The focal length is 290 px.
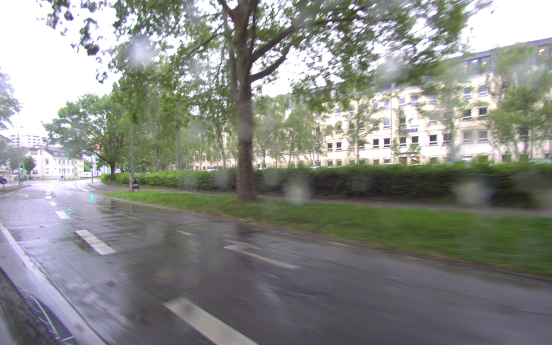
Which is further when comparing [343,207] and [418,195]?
[418,195]

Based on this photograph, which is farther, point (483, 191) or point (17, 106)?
point (17, 106)

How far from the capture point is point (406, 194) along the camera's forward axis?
12.6 metres

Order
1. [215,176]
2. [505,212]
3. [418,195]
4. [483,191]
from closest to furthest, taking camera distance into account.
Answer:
[505,212], [483,191], [418,195], [215,176]

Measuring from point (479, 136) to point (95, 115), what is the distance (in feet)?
188

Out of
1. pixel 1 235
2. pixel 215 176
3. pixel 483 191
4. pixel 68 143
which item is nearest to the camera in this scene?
pixel 1 235

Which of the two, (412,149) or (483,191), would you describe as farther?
(412,149)

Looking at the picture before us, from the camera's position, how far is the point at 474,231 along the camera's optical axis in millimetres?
6572

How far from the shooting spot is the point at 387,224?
25.3 feet

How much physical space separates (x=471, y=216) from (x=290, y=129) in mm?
26852

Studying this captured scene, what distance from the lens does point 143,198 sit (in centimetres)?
1714

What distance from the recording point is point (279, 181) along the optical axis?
55.9 feet

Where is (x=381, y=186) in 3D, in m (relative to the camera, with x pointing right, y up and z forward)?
(5.02, -0.68, 13.12)

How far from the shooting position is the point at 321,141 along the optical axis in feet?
171

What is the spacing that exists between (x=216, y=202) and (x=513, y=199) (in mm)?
11696

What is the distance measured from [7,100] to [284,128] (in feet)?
116

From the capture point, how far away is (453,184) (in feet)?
37.0

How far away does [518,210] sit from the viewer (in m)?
9.61

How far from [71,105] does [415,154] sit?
48702 millimetres

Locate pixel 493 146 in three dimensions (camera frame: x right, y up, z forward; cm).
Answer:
(3480, 381, 4493)

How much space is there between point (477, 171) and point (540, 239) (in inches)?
231

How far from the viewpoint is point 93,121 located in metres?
35.6

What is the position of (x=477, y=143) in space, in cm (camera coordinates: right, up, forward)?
(3331, 433, 4643)
